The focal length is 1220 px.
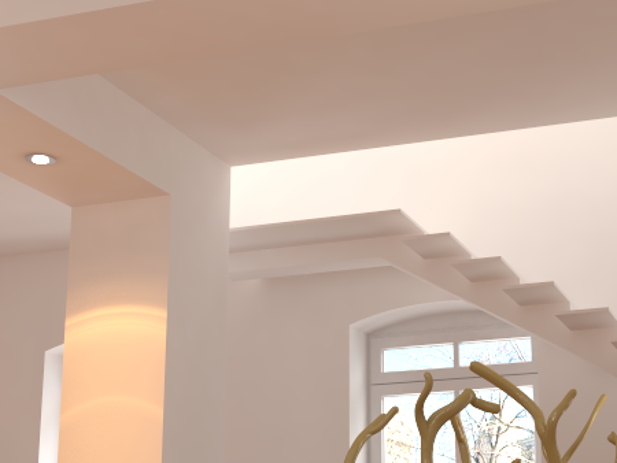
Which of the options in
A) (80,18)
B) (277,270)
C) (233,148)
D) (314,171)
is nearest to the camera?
(80,18)

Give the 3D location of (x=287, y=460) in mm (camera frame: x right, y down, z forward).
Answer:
(-143, 1552, 8220)

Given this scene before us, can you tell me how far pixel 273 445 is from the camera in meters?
8.29

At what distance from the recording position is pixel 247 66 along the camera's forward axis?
6.15 meters

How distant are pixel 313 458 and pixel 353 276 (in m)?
1.27

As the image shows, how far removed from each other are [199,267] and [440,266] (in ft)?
4.85

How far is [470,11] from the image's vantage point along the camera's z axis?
15.3 feet

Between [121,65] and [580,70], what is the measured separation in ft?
7.62

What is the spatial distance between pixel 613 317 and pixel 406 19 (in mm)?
2654

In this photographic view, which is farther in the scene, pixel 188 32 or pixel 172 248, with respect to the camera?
pixel 172 248

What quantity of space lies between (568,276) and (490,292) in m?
0.79

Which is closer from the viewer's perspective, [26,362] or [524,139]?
[524,139]

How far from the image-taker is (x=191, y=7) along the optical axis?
15.4ft

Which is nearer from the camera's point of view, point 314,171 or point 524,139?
point 524,139

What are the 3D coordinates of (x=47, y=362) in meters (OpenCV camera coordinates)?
(-1.92, 0.98, 9.24)

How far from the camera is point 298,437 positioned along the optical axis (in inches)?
324

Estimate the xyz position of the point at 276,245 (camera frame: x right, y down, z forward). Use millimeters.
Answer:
(-201, 94, 7864)

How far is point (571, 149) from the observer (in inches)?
315

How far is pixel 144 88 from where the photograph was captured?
21.1 ft

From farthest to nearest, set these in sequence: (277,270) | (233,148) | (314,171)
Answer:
(314,171) > (277,270) > (233,148)

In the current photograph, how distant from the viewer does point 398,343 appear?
8.48 meters

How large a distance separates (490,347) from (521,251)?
2254mm

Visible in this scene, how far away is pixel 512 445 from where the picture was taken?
9.74m
